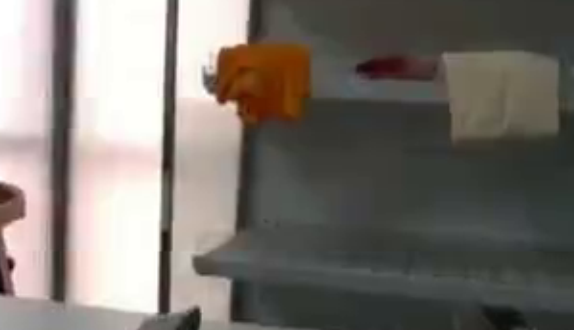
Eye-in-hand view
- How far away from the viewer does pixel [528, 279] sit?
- Pixel [528, 279] sits about 116.6 centimetres away.
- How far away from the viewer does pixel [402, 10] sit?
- Pixel [402, 10] sits about 153.6 centimetres away.
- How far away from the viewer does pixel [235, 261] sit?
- Pixel [235, 261] sits about 124.2 centimetres away.
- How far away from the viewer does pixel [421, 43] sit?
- Pixel [421, 43] sits about 153.0 centimetres away.
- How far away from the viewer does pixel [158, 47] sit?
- Pixel [158, 47] sits about 191.1 centimetres away.
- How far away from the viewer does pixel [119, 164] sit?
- Pixel [119, 164] sits about 197.2 centimetres away.
